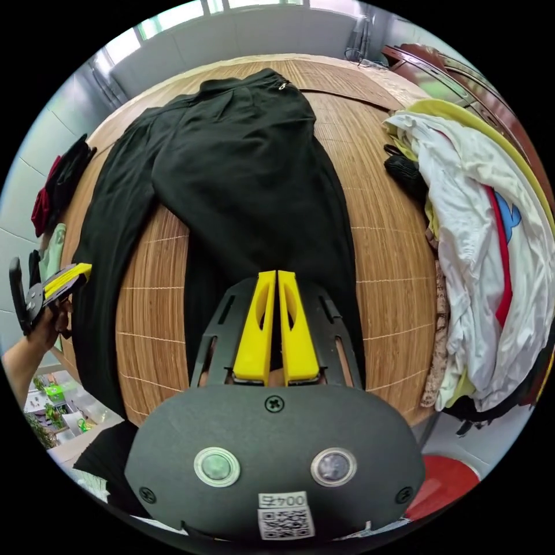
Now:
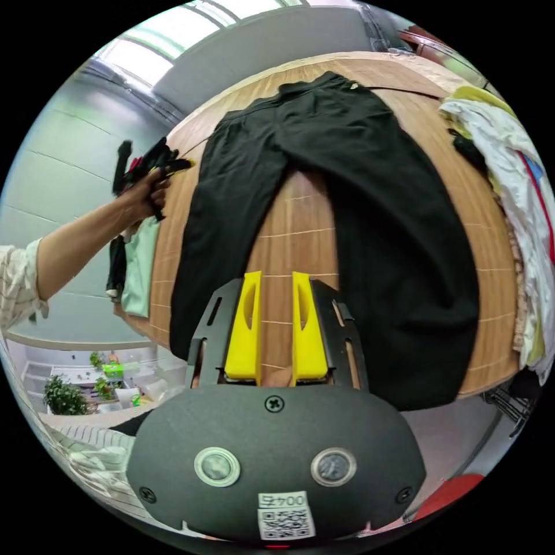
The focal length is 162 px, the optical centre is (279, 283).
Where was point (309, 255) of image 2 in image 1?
[162, 314]
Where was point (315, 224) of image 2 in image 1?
[170, 277]
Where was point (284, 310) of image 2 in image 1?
[148, 365]
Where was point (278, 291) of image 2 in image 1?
[141, 346]
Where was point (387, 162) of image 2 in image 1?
[270, 195]
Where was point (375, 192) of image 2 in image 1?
[235, 243]
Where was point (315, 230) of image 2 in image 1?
[169, 285]
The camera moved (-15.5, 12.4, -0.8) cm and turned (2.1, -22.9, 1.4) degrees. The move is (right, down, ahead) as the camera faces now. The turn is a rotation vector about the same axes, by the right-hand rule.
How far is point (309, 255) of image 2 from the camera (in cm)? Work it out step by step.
Same point in image 1: (162, 314)
Lens distortion: too large to triangulate
Depth by eye ≈ 31.2 cm
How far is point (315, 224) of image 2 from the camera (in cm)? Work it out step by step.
Same point in image 1: (170, 277)
Lens distortion: too large to triangulate
Depth by eye ≈ 31.5 cm
